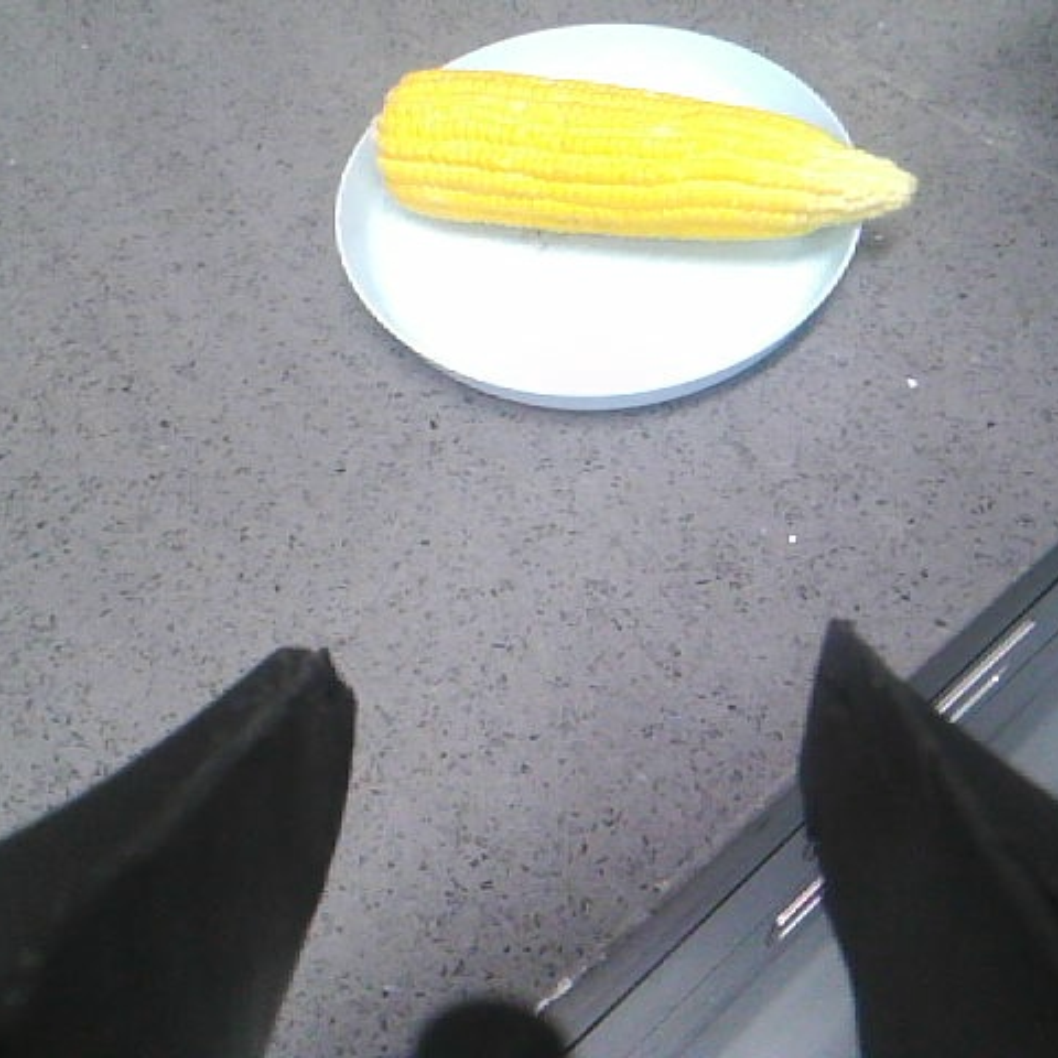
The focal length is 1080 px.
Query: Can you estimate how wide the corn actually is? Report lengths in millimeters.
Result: 46
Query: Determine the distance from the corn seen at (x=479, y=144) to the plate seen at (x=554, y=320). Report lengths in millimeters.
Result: 63
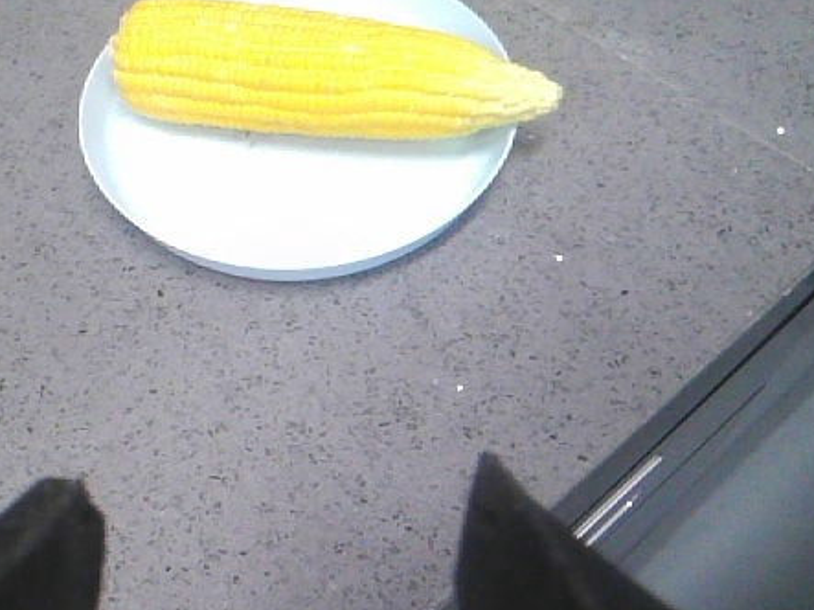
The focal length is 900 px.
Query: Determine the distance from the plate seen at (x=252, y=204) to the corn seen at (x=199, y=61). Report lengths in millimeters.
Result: 60
